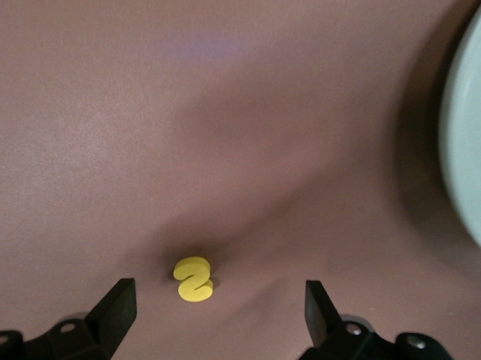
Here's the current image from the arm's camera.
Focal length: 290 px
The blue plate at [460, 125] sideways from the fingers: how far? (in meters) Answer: 0.119 m to the right.
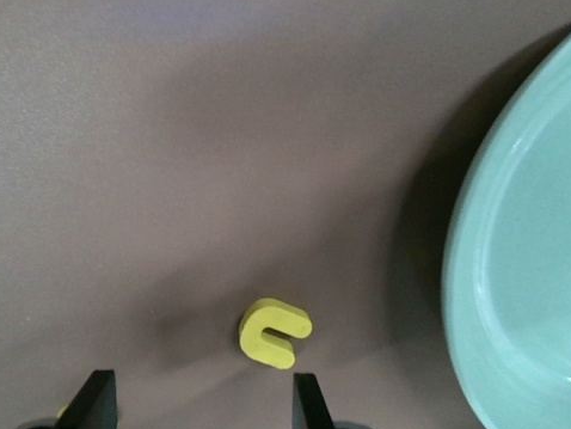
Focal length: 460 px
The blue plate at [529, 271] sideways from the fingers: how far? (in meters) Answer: 0.120 m to the right.
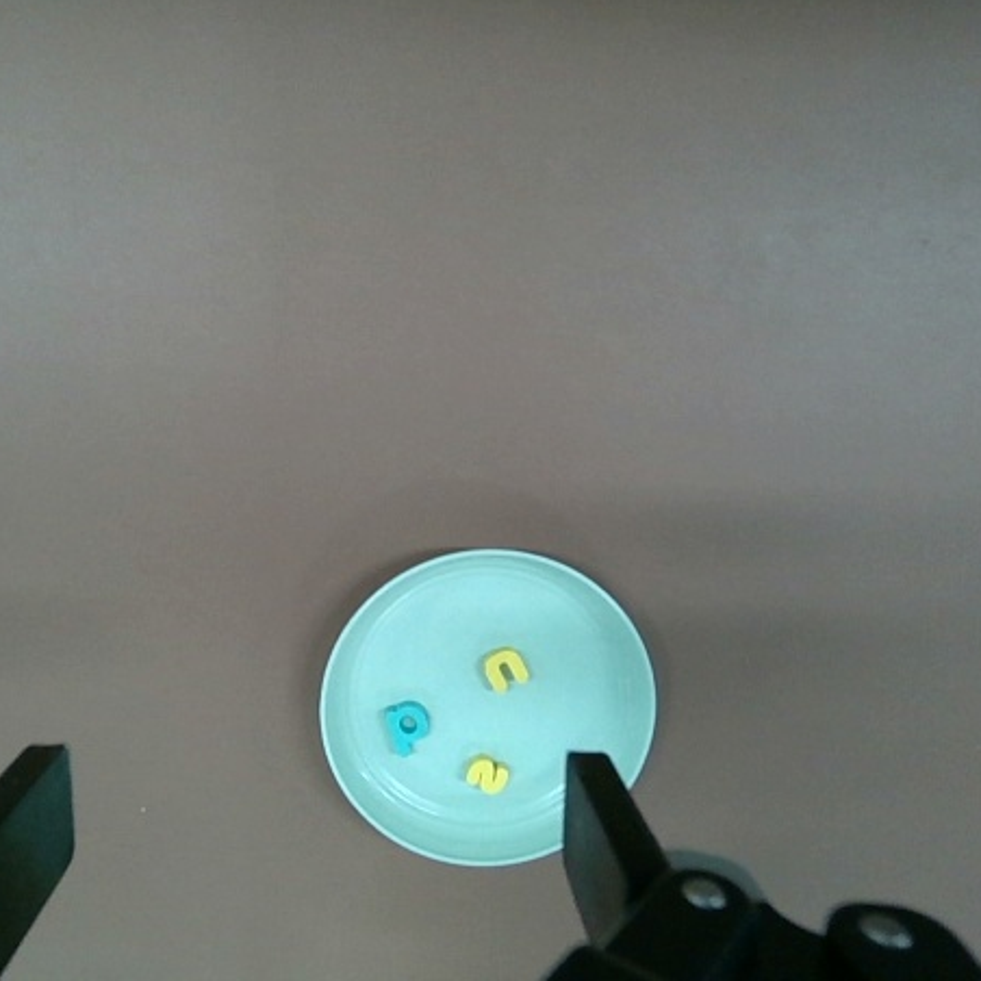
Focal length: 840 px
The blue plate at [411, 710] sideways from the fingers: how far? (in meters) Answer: 0.032 m to the right.
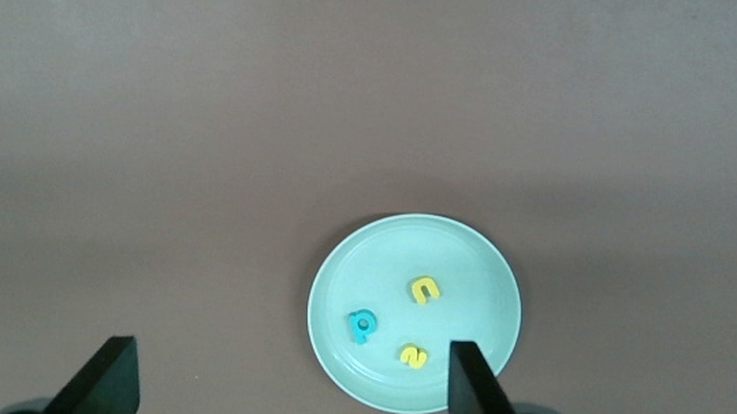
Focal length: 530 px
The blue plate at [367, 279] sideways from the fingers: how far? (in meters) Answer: 0.047 m to the right.
